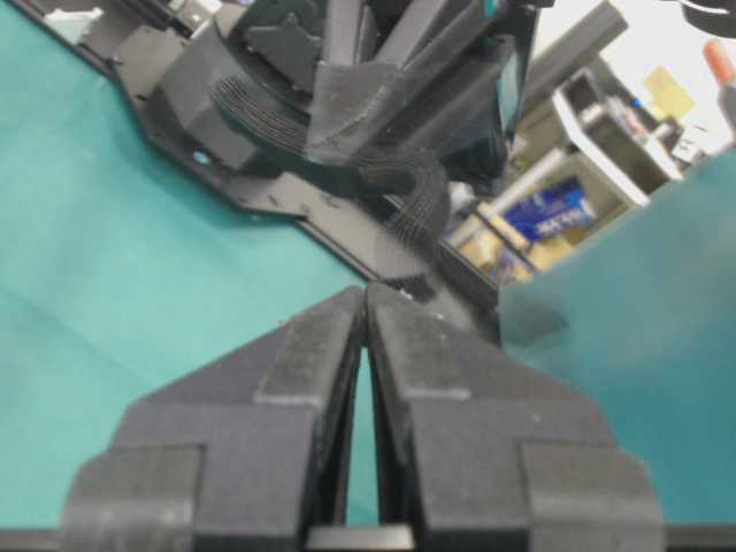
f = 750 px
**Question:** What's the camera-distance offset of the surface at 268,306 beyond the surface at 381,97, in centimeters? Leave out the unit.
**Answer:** 37.8

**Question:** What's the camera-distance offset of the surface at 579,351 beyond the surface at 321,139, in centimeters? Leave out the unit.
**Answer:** 53.1

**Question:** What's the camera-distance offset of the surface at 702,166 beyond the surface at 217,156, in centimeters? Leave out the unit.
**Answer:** 16.5

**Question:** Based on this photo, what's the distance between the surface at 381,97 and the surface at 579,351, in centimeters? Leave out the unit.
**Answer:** 57.7

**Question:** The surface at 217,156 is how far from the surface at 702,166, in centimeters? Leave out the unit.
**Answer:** 49.3

